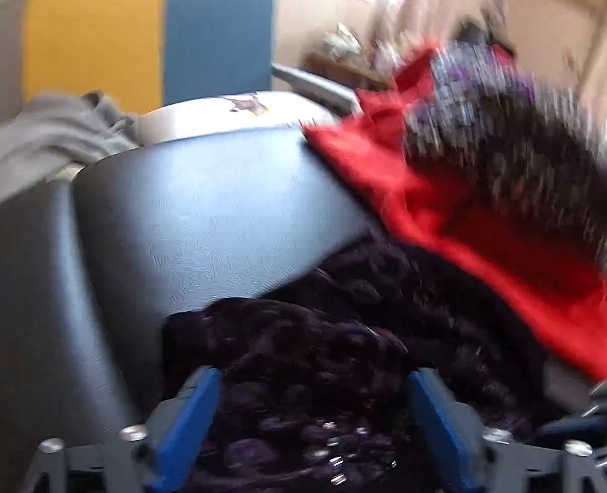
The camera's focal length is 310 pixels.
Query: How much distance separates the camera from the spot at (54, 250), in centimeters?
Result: 20
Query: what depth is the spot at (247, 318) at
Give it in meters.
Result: 0.15
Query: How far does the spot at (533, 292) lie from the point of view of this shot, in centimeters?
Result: 25
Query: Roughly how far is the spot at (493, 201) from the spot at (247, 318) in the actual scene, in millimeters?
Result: 257
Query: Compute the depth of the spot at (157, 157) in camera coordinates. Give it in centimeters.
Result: 33
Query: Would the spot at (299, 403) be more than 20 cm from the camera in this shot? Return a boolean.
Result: false
